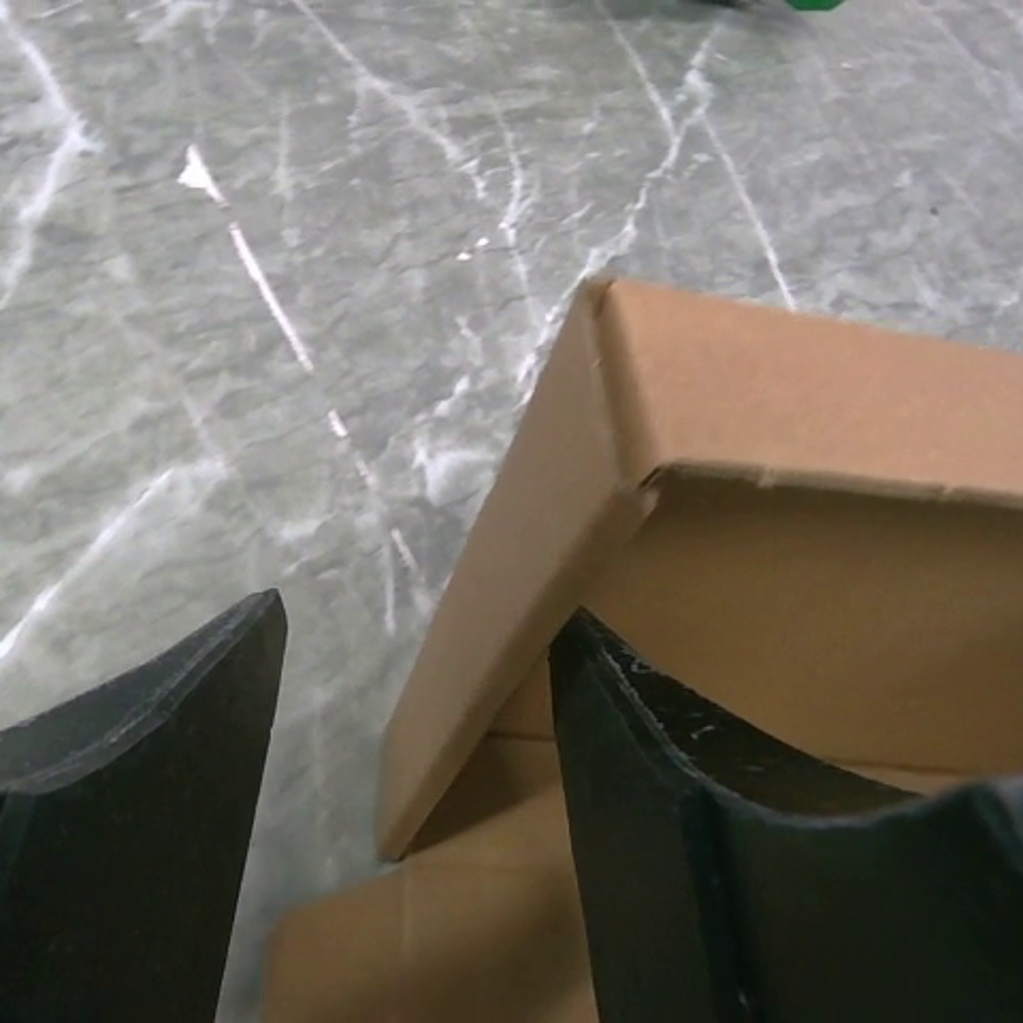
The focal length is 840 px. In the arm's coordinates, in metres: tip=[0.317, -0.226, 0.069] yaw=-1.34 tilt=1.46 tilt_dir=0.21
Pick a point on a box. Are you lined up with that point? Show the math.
Box: at (744, 442)
Spot straight below the gripper: (413, 616)
Gap right in the image ≈ 0.018 m
Gap up in the image ≈ -0.016 m (measured parallel to the ground, though from here the point appears above the landing spot)
Image right, in the arm's axes = (cos(yaw), sin(yaw)) = (cos(-1.34), sin(-1.34)) = (0.229, -0.973)
Image up, in the arm's axes = (-sin(yaw), cos(yaw)) = (0.973, 0.229)
Move = gap right * image right + gap up * image up = 0.018 * (0.229, -0.973) + (-0.016) * (0.973, 0.229) = (-0.011, -0.021) m
New position = tip + move = (0.317, -0.226) + (-0.011, -0.021) = (0.306, -0.247) m
Length of the move = sqrt((-0.011)^2 + (-0.021)^2) = 0.024 m
Lined up (within 0.02 m)? 0.024 >= 0.02, so no
